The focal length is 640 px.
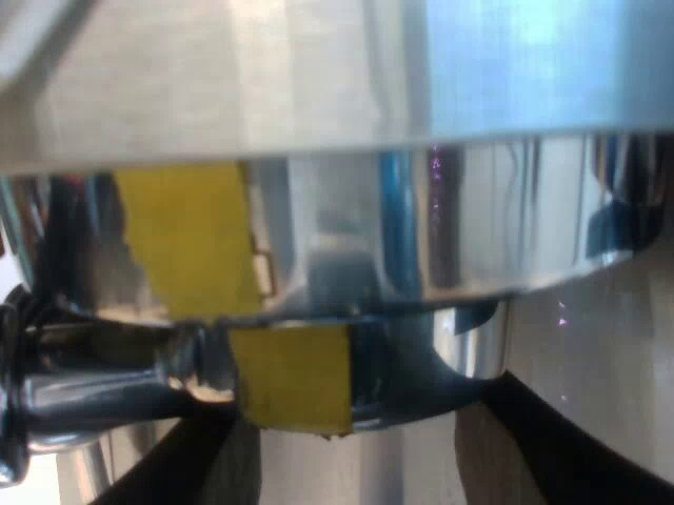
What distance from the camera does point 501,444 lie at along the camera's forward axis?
94mm

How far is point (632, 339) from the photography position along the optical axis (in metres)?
0.164

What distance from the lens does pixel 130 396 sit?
9.6cm

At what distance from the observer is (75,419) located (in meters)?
0.095

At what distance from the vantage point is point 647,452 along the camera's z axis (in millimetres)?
167

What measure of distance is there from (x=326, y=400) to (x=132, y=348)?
0.104 ft

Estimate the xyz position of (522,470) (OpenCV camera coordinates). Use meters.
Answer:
(0.023, 0.028, 0.086)

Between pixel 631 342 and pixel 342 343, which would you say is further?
pixel 631 342

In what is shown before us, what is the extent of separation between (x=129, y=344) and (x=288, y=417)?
28 millimetres

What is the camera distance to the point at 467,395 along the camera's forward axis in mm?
99

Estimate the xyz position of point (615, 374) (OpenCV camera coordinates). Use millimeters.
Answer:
(69, 28, 167)

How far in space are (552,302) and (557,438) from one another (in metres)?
0.085

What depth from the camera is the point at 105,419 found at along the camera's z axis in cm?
9.6

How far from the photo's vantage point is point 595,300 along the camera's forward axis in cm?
16.4

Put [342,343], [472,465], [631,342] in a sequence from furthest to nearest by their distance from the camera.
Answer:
[631,342] > [472,465] > [342,343]

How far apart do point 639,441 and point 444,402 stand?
0.323ft

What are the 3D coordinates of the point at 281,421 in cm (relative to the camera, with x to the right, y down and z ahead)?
(-0.9, 2.1, 8.7)

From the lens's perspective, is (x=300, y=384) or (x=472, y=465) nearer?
(x=300, y=384)

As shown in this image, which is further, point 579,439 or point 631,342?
point 631,342

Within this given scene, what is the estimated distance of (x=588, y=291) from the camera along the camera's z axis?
0.538 ft

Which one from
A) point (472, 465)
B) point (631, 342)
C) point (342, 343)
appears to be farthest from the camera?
point (631, 342)
